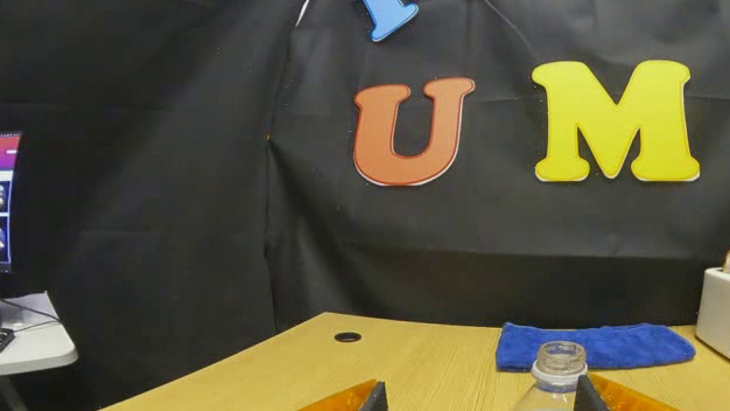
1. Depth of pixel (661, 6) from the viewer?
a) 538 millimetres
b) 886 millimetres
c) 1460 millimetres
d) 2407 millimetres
a)
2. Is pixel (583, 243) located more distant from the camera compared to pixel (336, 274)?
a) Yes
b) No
b)
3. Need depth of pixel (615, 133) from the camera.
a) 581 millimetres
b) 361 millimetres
a)
